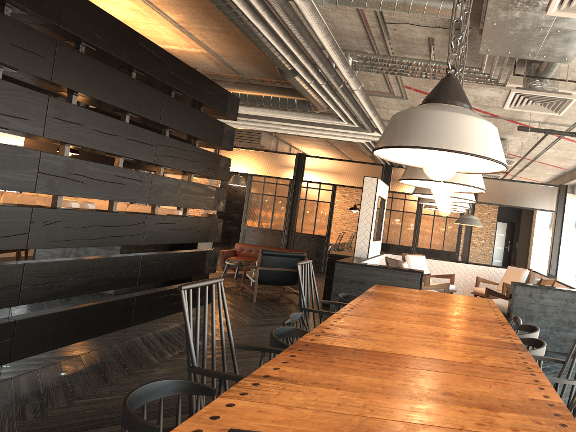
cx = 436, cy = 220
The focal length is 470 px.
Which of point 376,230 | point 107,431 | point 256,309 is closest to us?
point 107,431

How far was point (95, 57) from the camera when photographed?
3872 millimetres

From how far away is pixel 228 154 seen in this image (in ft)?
34.7

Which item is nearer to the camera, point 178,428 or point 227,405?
point 178,428

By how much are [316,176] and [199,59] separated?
4922mm

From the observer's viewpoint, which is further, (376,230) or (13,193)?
(376,230)

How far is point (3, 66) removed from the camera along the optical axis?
2942 millimetres

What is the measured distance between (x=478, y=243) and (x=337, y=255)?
8280 mm

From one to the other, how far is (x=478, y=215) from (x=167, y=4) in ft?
38.5

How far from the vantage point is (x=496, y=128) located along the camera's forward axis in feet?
3.92

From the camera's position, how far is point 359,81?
468cm

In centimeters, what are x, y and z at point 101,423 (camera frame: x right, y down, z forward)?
(-198, 120, 277)

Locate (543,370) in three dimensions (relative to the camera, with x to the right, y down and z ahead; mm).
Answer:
(1189, 1652, 5164)

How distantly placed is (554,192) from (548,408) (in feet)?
29.8

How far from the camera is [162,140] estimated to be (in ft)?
14.8

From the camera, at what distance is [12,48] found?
291 cm

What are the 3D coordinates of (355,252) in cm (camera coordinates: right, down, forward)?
(-128, 51, 741)

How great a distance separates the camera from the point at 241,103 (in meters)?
6.23

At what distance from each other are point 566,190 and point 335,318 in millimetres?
8446

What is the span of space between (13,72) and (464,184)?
10.7 ft

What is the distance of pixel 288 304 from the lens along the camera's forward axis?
23.5 ft

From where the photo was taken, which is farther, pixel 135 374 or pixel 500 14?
pixel 135 374

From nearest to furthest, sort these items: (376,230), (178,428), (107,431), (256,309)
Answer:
1. (178,428)
2. (107,431)
3. (256,309)
4. (376,230)
